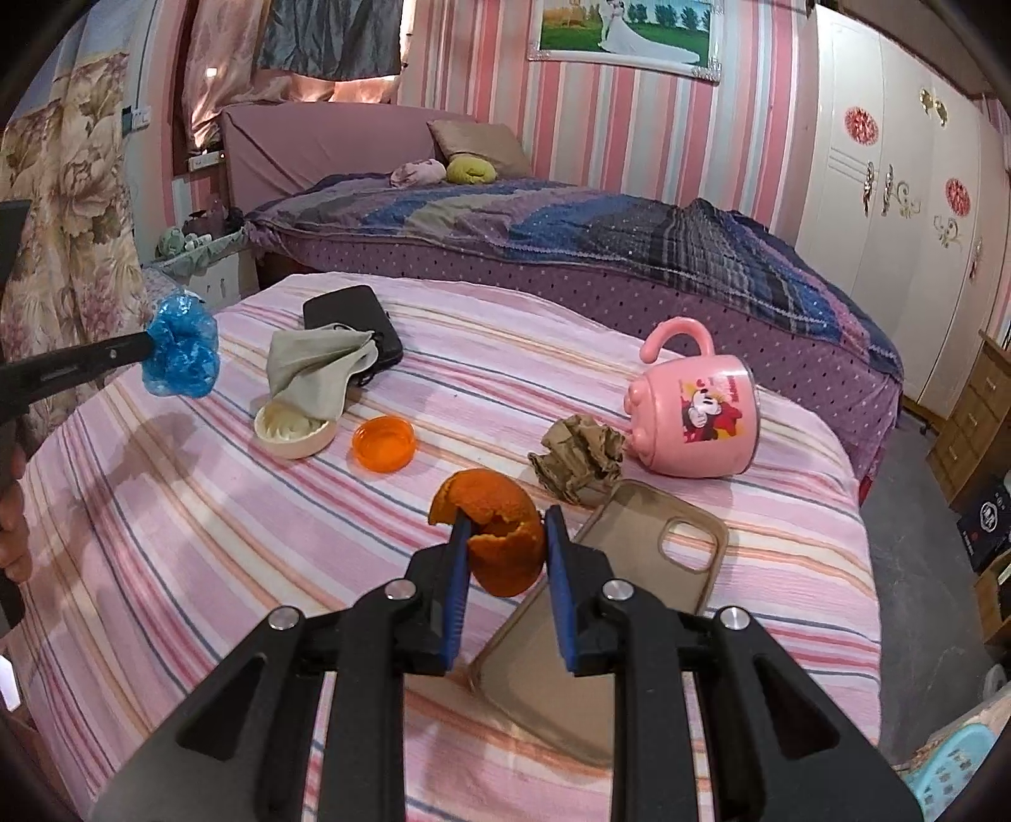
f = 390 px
Along the camera's viewing axis, the crumpled brown paper wad is 21.2 cm out.
The distance of the striped bedspread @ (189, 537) from the orange peel @ (499, 537) is about 19.4 cm.
Of the orange peel and the striped bedspread, nearest the camera position is the orange peel.
Of the pink mug and the orange cap, the one in front from the camera's view is the pink mug.
